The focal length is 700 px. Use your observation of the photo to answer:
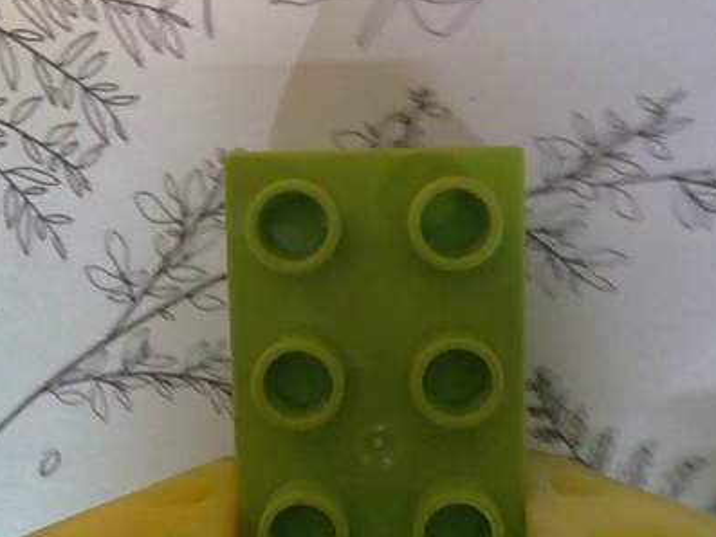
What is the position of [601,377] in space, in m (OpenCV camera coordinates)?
(0.033, 0.015, 0.095)

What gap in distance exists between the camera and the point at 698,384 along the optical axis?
94 millimetres

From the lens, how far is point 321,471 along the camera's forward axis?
76 millimetres

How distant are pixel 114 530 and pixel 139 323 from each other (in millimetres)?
30

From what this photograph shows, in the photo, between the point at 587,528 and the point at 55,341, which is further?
the point at 55,341

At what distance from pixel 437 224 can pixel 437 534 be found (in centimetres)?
3.3

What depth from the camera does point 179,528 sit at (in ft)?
0.24

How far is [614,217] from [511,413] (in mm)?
33

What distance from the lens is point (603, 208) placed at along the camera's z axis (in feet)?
0.30

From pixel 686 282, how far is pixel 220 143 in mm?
64

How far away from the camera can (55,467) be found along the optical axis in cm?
9.9

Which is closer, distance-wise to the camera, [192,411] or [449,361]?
[449,361]

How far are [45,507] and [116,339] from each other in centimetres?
2.6

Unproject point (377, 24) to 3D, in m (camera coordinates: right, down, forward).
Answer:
(0.003, -0.032, 0.090)

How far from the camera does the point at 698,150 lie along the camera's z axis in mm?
90

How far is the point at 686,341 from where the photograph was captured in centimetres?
9.4

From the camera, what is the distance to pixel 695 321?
93 millimetres

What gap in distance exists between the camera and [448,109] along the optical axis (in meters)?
0.09

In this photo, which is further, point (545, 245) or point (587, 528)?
point (545, 245)

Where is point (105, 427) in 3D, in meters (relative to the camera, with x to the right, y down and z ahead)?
(-0.035, 0.022, 0.098)

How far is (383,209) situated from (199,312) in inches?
1.39
